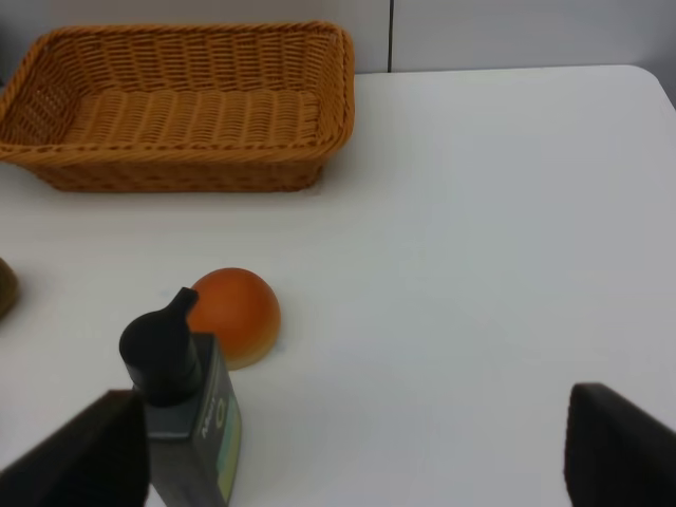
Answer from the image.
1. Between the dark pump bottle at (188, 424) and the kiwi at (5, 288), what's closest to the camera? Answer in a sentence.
It's the dark pump bottle.
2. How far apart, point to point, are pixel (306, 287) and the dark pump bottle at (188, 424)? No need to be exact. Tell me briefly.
Roughly 20 cm in a straight line.
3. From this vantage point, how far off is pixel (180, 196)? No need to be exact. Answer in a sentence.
It's 55 cm away.
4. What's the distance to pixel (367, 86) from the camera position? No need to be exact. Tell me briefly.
Estimated at 66 cm.
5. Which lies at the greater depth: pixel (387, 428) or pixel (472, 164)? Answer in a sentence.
Pixel (472, 164) is further.
